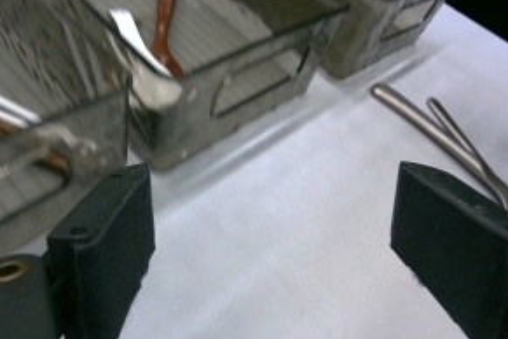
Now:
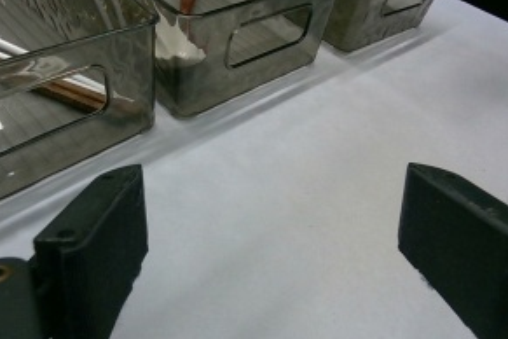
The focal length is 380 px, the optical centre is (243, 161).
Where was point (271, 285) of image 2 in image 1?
out of view
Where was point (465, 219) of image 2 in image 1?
on the gripper
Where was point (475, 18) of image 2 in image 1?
[470, 33]
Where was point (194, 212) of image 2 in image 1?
[173, 301]
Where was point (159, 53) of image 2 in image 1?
[133, 104]
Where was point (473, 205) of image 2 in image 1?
on the gripper
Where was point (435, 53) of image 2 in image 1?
[431, 78]
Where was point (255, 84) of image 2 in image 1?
[242, 125]
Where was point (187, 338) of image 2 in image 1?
out of view
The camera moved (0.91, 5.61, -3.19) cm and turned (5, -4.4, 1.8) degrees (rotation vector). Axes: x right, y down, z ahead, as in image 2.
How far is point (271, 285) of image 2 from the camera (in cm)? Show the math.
Same point in image 1: out of view, so can't triangulate
Depth ≈ 18.8 cm
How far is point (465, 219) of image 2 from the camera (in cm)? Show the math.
Same point in image 1: it moves with the camera, so can't triangulate
Depth ≈ 7.6 cm
